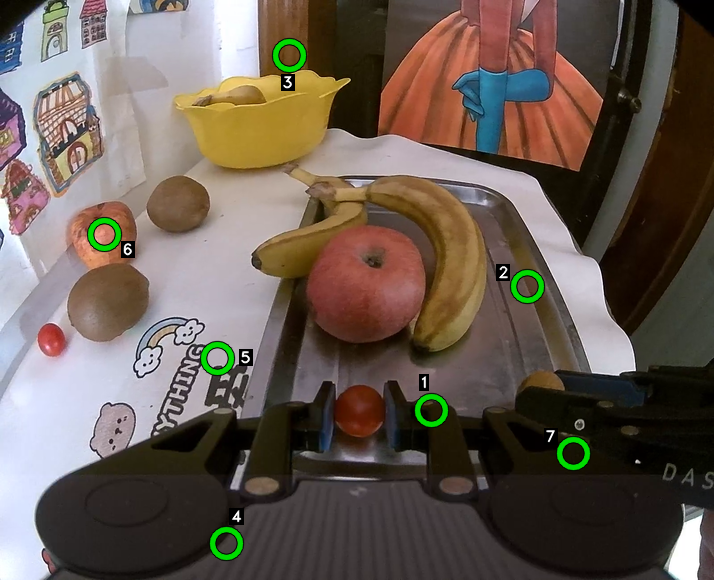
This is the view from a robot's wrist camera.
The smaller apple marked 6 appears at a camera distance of 207 millimetres.
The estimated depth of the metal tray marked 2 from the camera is 243 millimetres.
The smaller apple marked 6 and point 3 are 384 millimetres apart.
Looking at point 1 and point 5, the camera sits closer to point 1.
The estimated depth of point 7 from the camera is 60 millimetres.
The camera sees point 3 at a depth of 384 millimetres.
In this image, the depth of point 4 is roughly 42 millimetres.
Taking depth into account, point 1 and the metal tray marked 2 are 190 millimetres apart.
